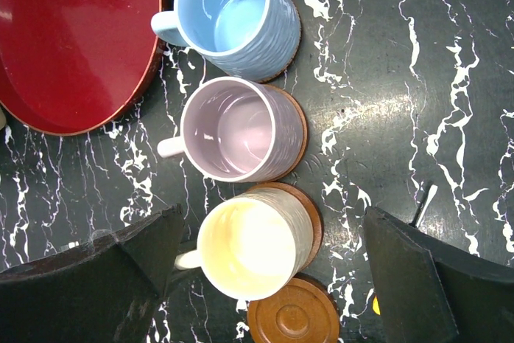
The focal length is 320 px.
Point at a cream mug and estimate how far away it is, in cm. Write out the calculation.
Position in the image: (260, 233)
Edges: (220, 291), (295, 188)
Size in pixels = √((295 - 220)² + (291 - 188)²) = 127 px
Actual size ≈ 12.9 cm
Distance from the camera = focal length · actual size / size in pixels = 320 · 12.9 / 127 = 32.5 cm
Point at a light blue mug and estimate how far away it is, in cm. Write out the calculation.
Position in the image: (240, 27)
Edges: (160, 37), (299, 37)
Size in pixels = 299 - 160 = 139 px
Actual size ≈ 14.2 cm
Distance from the camera = focal length · actual size / size in pixels = 320 · 14.2 / 139 = 32.7 cm
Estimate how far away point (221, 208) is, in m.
0.28
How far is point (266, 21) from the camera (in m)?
0.27
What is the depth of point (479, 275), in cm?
6.6
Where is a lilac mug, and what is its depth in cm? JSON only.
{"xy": [242, 139], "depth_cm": 35.3}
